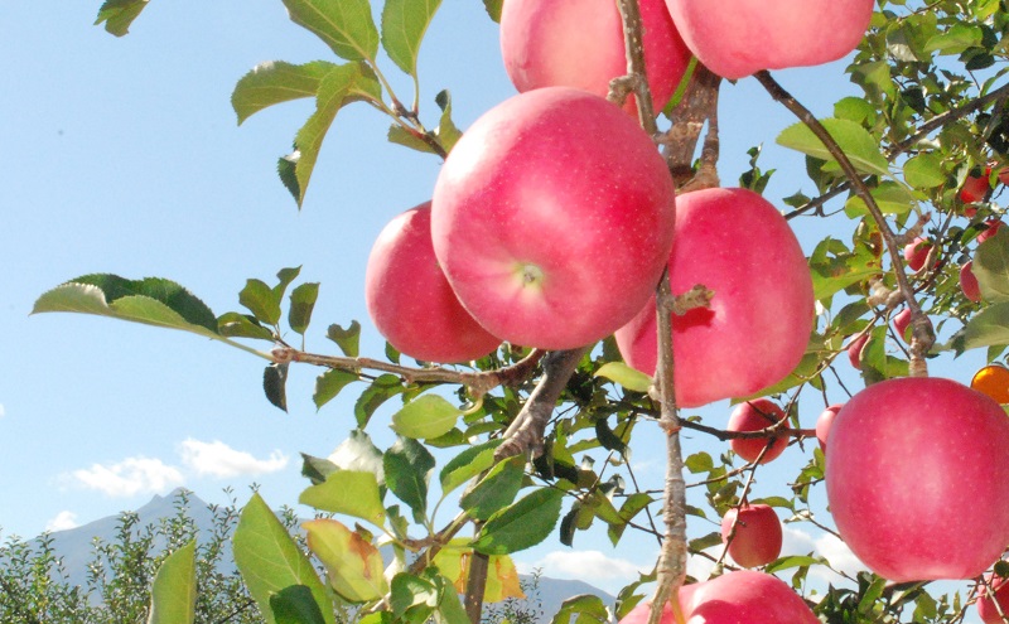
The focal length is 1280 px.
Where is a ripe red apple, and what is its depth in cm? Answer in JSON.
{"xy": [553, 218], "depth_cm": 42.4}
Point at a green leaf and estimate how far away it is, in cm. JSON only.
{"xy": [133, 301], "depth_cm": 46.6}
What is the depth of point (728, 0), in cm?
47.1
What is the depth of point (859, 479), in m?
0.503
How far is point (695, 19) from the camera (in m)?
0.479
